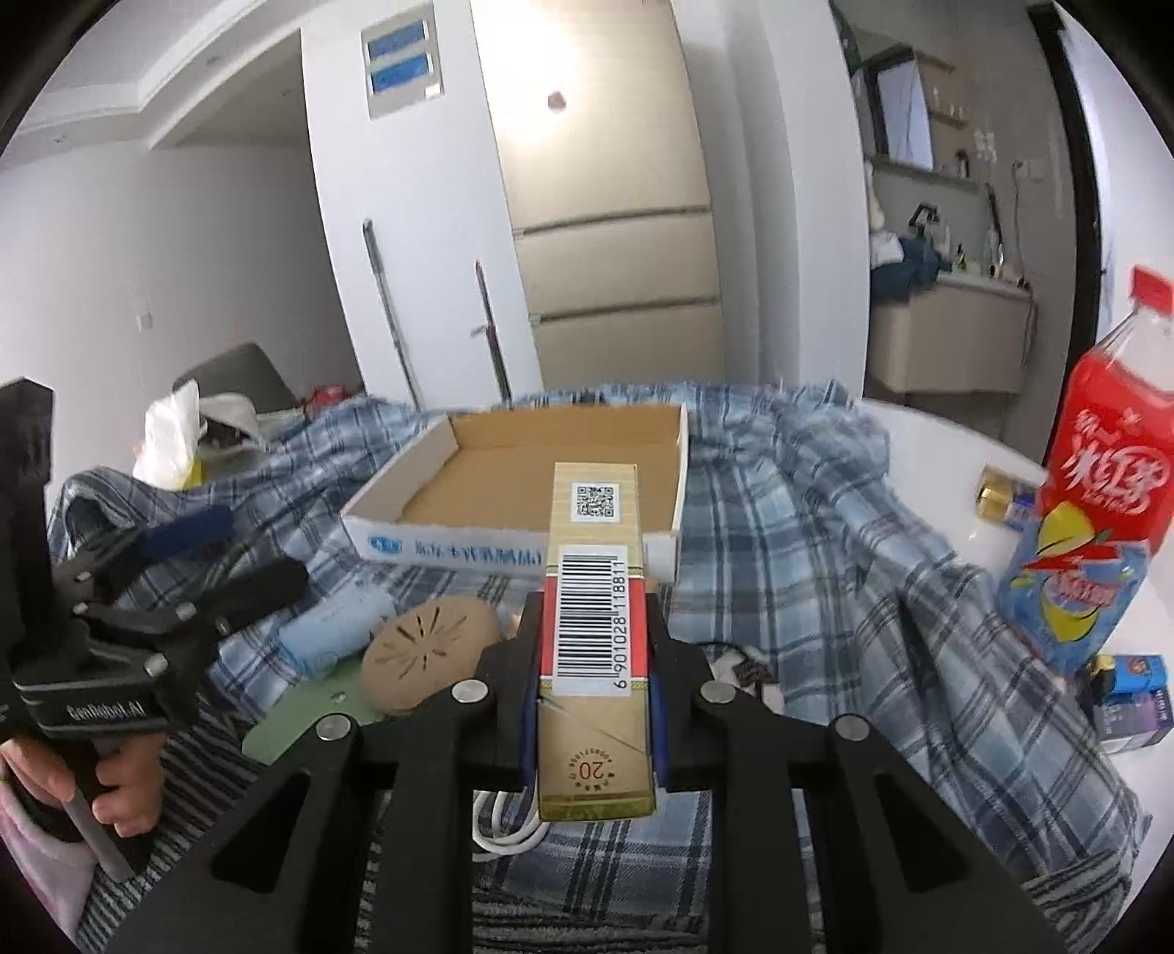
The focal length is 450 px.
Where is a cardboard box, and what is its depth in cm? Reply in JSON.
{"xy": [593, 677], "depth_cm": 8.6}
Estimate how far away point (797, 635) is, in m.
0.209
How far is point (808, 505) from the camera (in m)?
0.287
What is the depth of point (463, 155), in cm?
128.4
